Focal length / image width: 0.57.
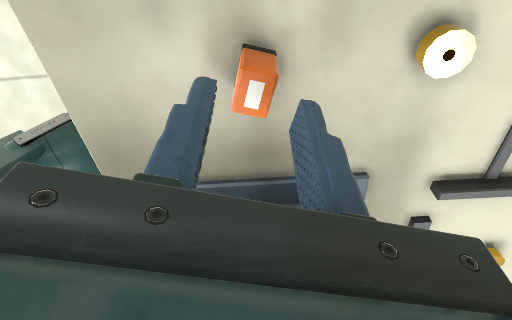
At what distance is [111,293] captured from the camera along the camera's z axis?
0.149 ft

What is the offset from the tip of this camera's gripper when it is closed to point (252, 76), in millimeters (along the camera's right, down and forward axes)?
(-1, -16, 4)

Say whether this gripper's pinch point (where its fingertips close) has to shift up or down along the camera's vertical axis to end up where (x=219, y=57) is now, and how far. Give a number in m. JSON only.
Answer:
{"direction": "up", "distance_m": 0.036}

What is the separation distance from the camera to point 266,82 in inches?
6.16

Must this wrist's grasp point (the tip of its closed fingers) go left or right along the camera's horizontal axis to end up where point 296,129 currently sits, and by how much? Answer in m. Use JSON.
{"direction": "right", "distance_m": 0.020}

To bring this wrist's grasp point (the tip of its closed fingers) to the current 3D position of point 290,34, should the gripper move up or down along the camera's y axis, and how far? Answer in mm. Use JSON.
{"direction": "up", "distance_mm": 47}

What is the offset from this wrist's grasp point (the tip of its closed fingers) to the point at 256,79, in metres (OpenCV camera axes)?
(0.001, -0.015, 0.005)

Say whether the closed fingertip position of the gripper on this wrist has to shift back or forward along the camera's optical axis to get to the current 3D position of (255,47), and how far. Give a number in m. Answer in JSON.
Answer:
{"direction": "forward", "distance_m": 0.027}

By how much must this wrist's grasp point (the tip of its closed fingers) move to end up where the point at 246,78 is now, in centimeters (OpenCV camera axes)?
(-0.4, -1.5, 0.5)

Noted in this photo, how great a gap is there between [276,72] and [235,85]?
2.7 cm

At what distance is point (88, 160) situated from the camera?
1.443 feet

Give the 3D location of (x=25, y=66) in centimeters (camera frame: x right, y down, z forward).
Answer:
(-77.8, -31.6, 101.2)

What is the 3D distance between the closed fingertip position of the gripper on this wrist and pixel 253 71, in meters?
0.019

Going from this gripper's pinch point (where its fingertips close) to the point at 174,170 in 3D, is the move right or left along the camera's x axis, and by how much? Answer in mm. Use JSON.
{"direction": "left", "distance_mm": 23}

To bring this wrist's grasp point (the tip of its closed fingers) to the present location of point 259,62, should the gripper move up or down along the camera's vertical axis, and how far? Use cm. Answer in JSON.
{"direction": "up", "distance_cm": 2.6}

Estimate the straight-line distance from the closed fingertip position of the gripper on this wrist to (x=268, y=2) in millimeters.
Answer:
62

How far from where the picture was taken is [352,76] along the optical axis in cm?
19.2

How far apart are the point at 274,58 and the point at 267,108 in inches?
1.18

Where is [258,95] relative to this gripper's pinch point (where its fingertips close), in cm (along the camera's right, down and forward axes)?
(0.2, -0.8, 1.0)

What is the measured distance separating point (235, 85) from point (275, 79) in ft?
0.089
